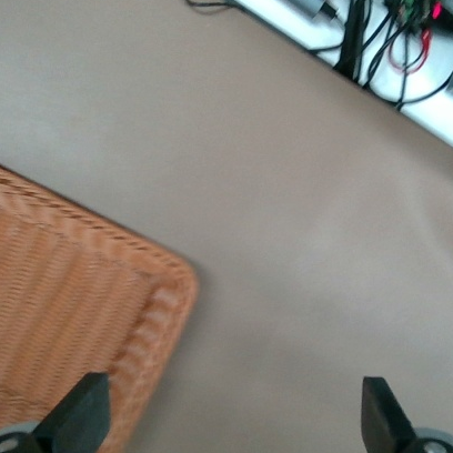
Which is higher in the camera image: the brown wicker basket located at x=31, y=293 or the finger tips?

the brown wicker basket located at x=31, y=293

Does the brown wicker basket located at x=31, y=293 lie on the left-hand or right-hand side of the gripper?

left

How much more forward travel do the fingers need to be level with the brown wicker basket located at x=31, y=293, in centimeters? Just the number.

28.2

